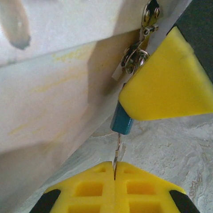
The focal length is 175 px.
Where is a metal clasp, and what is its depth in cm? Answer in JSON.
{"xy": [136, 55], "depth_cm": 8.8}
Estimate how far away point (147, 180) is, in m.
0.070
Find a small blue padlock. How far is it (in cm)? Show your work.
Location: (121, 124)
Endpoints: (113, 115), (133, 122)
Size in pixels = √((133 - 113)² + (122 - 115)²) = 21 px
Real size ≈ 1.0 cm
Depth = focal length · real size / size in pixels = 175 · 1.0 / 21 = 8.3 cm
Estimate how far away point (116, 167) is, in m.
0.082
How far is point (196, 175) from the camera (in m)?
0.259
